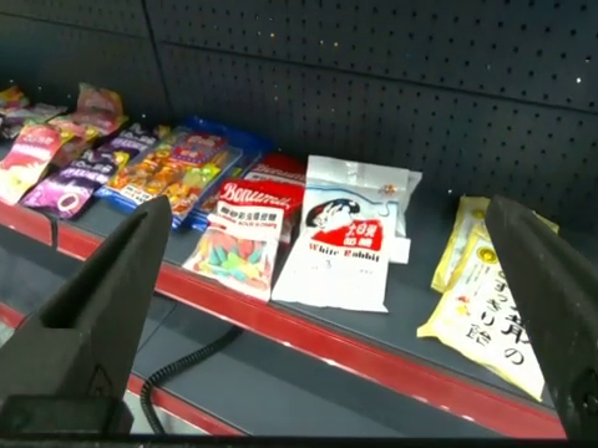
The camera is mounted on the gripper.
i need the depth for the spot at (467,254)
(in inches) Digits only.

20.3

ok so the spot at (593,387) and the spot at (583,171), which one is further away from the camera in this shot

spot at (583,171)

I'd like the distance from the camera to the spot at (15,91). (in inches) Digits only.

36.1

The spot at (320,306) is less than 10 in from camera, true? (yes/no)

no

